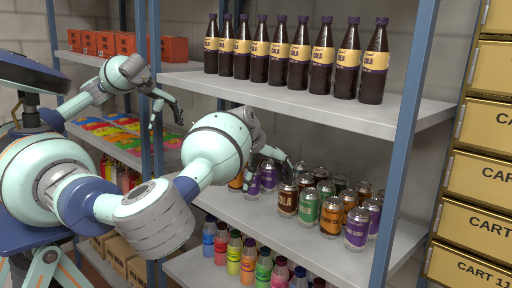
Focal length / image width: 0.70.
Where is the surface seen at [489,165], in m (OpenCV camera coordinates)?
(0.544, 0.050, 0.844)

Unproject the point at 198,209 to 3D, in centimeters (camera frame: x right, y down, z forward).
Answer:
(-33.4, 38.1, 210.7)

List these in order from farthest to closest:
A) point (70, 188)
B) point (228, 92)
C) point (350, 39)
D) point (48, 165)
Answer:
point (228, 92)
point (350, 39)
point (48, 165)
point (70, 188)

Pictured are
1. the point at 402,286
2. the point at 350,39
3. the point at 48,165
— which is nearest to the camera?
the point at 48,165

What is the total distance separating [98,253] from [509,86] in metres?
2.341

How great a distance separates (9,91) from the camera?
84.96 inches

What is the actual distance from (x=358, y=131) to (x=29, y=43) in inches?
85.09

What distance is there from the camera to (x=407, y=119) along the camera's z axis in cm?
73.8

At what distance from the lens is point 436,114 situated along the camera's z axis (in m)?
0.935

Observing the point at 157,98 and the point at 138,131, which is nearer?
the point at 157,98

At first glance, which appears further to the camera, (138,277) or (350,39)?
(138,277)

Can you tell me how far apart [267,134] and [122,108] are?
1.391m

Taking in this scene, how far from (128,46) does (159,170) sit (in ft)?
1.856

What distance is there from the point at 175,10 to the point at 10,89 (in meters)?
1.120

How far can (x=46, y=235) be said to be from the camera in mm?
850

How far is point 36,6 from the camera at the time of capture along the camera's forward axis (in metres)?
2.150

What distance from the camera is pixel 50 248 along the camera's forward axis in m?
0.866

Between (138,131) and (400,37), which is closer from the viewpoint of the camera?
(400,37)

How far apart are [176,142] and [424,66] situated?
1.341 m

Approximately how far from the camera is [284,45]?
1.158m

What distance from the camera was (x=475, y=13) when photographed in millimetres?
1016

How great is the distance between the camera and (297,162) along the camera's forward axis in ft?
4.566

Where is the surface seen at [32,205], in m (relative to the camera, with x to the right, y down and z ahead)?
(-0.491, 0.135, 0.796)
